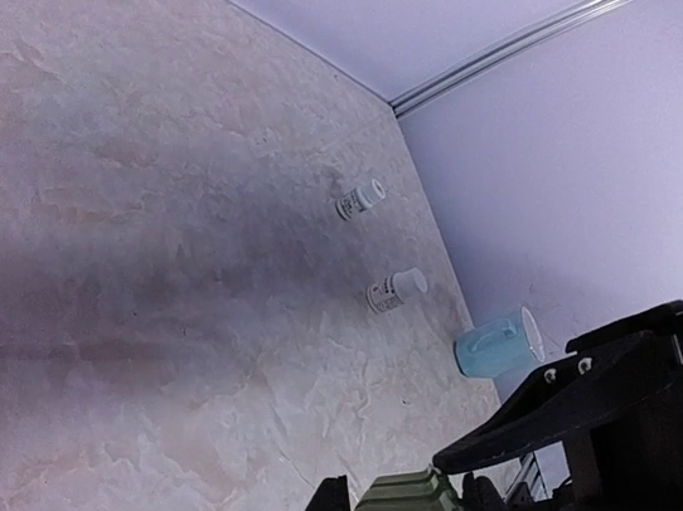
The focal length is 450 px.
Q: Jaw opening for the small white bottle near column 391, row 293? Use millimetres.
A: 33 millimetres
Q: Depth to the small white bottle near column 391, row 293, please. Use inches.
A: 18 inches
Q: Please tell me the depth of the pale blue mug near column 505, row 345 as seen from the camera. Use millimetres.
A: 572 millimetres
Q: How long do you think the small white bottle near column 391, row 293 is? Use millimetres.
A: 66 millimetres
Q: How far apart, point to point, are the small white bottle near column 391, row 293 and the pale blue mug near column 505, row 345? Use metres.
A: 0.20 metres
